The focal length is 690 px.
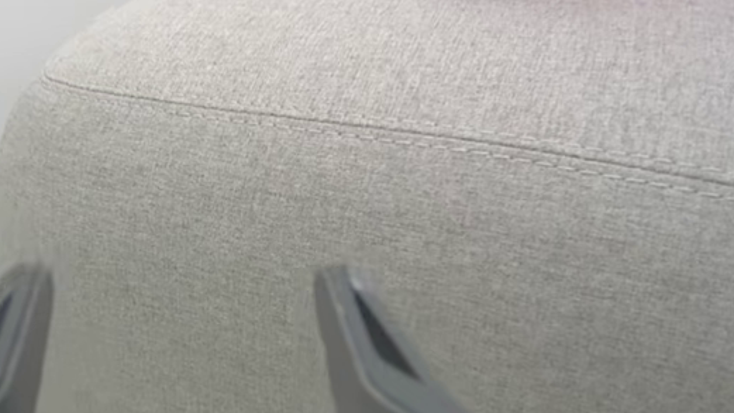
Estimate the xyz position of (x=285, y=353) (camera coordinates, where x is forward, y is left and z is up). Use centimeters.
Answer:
(27.6, 3.2, -5.9)

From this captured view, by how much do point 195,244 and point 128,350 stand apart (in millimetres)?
74

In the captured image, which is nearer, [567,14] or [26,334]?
[26,334]

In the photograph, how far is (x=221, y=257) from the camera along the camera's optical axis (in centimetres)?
27.2

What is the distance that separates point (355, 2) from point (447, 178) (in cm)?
11.4

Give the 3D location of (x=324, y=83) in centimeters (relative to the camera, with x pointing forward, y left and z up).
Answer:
(27.6, 1.7, 4.8)

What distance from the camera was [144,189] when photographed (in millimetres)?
278

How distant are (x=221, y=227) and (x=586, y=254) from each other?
12.9 cm

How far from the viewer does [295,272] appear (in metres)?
0.26

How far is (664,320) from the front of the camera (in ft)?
0.77

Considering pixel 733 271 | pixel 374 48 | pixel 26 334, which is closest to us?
pixel 26 334

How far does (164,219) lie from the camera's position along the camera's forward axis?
0.28 m

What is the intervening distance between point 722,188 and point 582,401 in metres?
0.08

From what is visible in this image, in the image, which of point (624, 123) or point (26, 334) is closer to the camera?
point (26, 334)

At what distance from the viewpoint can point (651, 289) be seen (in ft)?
0.77

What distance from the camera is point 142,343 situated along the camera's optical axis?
302 mm

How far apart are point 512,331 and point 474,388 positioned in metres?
0.03

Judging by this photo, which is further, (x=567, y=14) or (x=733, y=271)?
(x=567, y=14)

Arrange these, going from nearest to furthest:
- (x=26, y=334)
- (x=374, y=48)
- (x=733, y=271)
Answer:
(x=26, y=334) → (x=733, y=271) → (x=374, y=48)

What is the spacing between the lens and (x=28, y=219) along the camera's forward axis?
308 millimetres

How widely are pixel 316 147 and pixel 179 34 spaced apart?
102mm

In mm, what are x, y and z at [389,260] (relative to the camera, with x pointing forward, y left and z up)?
(254, -8, -19)

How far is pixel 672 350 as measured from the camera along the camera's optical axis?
0.773 ft
